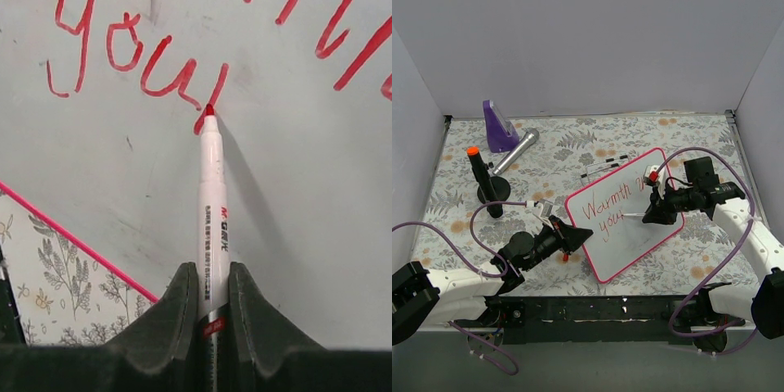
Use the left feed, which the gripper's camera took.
(1) Quick one: depth of the white marker at (212, 213)?
Solution: Somewhere near 13.6 cm.
(2) What is the depth value of point (90, 299)?
Solution: It's about 30.4 cm away.
(3) I want to know how far point (187, 242) is from the white marker at (212, 213).
Solution: ~7.9 cm
(4) Depth of point (187, 242) from the viewer?
Solution: 21.2 cm or so.
(5) please estimate depth for point (57, 67)
Solution: Looks like 19.3 cm.
(6) In this photo, does point (288, 175) lie less than 20 cm from the point the shot was taken from? Answer yes or no.
Solution: yes
(7) Which lies at a shorter distance from the camera: point (166, 13) or point (139, 265)?
Solution: Point (166, 13) sits closer.
